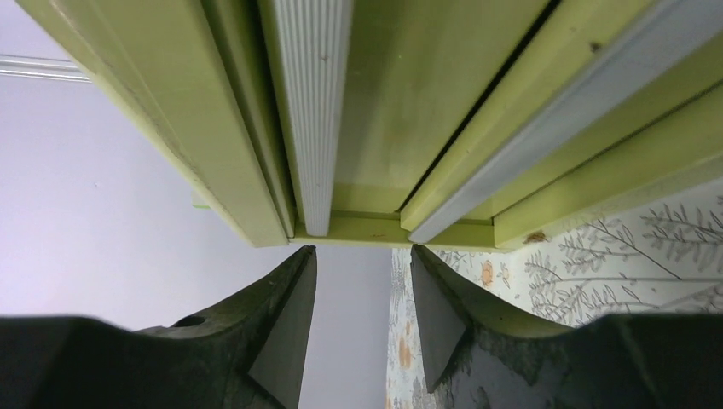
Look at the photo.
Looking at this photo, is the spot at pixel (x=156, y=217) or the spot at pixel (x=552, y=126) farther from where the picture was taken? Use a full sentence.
Of the spot at pixel (x=156, y=217) and the spot at pixel (x=552, y=126), the one sitting further away is the spot at pixel (x=156, y=217).
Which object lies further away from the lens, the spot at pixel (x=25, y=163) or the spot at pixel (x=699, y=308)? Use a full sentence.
Of the spot at pixel (x=25, y=163) and the spot at pixel (x=699, y=308), the one with the larger depth is the spot at pixel (x=25, y=163).
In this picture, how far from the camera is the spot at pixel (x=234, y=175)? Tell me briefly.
The depth of the spot at pixel (x=234, y=175) is 11 centimeters.
